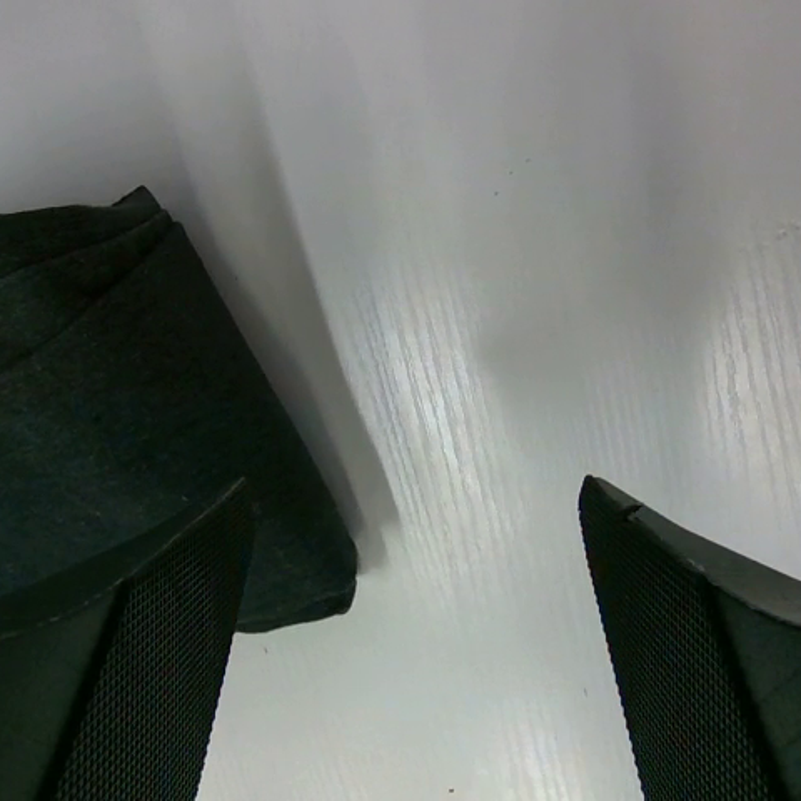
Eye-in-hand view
left or right from the fingertips to the cloth at (82, 392): Left.
gripper approach offset of the cloth at (82, 392): 0.051 metres.
